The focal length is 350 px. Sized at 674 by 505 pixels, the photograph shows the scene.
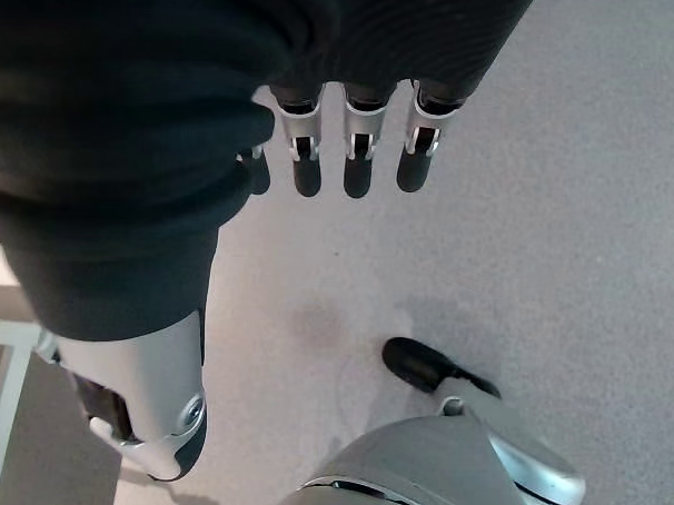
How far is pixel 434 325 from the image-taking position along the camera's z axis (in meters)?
0.607

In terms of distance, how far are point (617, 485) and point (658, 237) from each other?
37.6cm

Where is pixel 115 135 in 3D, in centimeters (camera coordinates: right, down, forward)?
(-3.6, -1.9, 5.6)

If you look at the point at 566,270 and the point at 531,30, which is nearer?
the point at 566,270

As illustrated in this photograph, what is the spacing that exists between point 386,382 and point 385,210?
31.3cm

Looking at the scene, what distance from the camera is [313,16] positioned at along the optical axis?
0.214ft

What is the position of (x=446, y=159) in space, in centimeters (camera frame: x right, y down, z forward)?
(20.5, -17.4, 67.9)

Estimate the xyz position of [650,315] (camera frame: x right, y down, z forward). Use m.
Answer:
(0.471, 0.095, 0.545)

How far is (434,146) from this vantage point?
17.2 centimetres

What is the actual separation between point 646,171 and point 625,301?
224 millimetres

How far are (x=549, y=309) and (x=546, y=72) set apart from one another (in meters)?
0.441

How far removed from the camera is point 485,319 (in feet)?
1.945

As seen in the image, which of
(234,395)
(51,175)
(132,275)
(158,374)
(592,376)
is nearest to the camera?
(51,175)

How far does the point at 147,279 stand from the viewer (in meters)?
0.081

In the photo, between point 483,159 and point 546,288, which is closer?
point 546,288

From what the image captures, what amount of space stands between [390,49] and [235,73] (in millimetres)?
38

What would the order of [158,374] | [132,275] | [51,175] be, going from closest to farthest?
[51,175] < [132,275] < [158,374]

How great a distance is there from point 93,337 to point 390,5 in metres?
0.102

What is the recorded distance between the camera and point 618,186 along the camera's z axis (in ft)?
1.985

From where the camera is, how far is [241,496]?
599 mm

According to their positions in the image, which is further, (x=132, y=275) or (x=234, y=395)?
(x=234, y=395)

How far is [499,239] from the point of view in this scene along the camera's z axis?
0.623m

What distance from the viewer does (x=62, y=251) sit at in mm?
66
